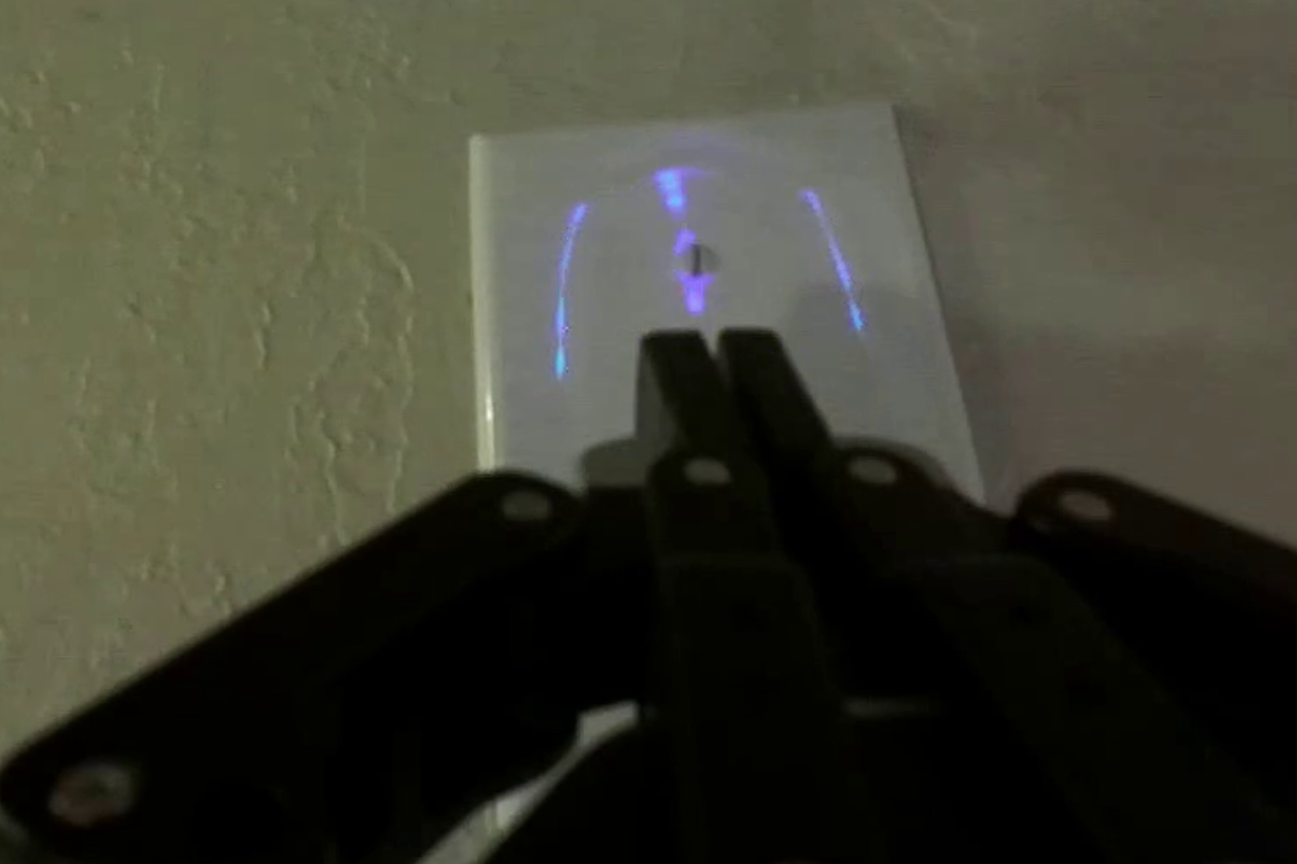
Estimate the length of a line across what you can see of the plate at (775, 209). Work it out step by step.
Actual span ≈ 8.2 cm
Edge pixels: (474, 315), (940, 299)
Span in pixels = √((940 - 474)² + (315 - 299)²) = 466 px
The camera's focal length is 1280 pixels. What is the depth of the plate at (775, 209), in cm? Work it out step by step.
Distance from the camera = focal length · actual span / span in pixels = 1280 · 8.2 / 466 = 22.5 cm
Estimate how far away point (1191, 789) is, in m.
0.077
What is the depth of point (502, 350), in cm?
22.9
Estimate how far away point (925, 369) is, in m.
0.219
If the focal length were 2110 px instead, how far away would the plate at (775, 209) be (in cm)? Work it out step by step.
Distance from the camera = focal length · actual span / span in pixels = 2110 · 8.2 / 466 = 37.1 cm
